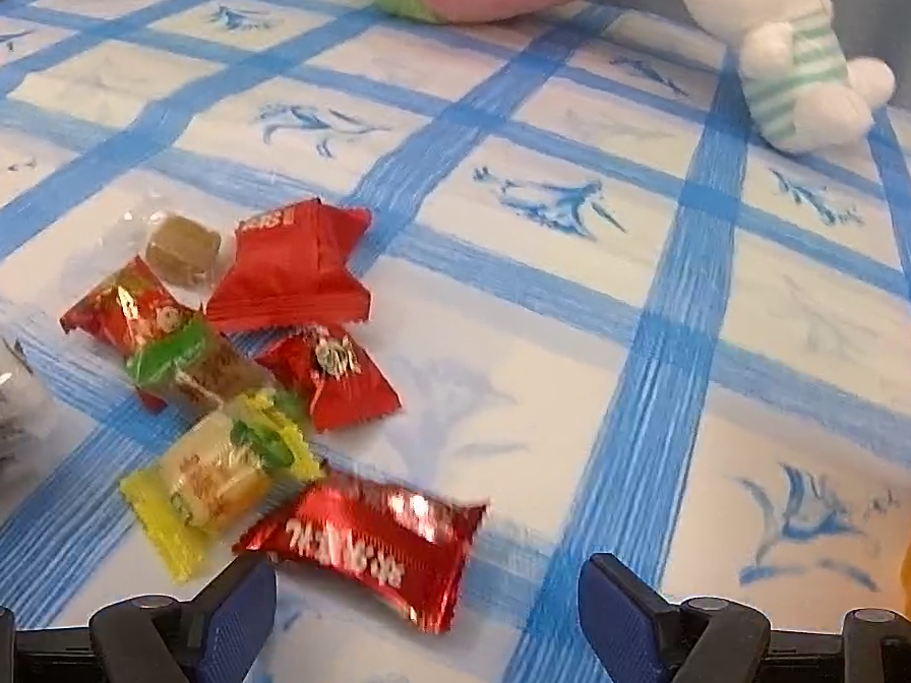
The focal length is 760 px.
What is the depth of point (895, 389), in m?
0.24
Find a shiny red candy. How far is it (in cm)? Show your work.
Pixel: (369, 533)
Opposite edges: (269, 513), (464, 571)
Size in the image = √((464 − 269)² + (571 − 513)²) = 203 px
Physical size ≈ 4.5 cm
Depth = focal length × physical size / size in the image = 760 × 4.5 / 203 = 16.8 cm
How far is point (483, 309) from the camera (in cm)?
24.2
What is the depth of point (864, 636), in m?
0.08
